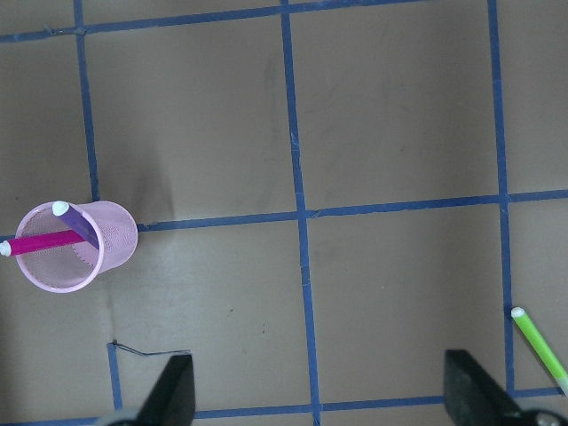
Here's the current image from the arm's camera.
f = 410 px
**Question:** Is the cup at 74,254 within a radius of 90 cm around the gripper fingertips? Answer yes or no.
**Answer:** Yes.

